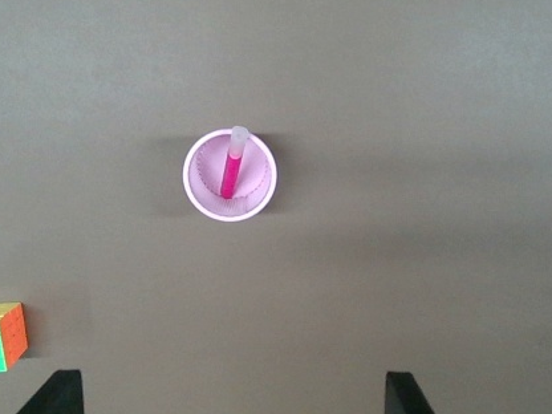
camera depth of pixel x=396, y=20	22.5 in.
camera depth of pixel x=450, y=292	25.1 in.
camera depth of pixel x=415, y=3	22.4 in.
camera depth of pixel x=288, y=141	23.3 in.
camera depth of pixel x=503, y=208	24.5 in.
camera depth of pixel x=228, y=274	24.4 in.
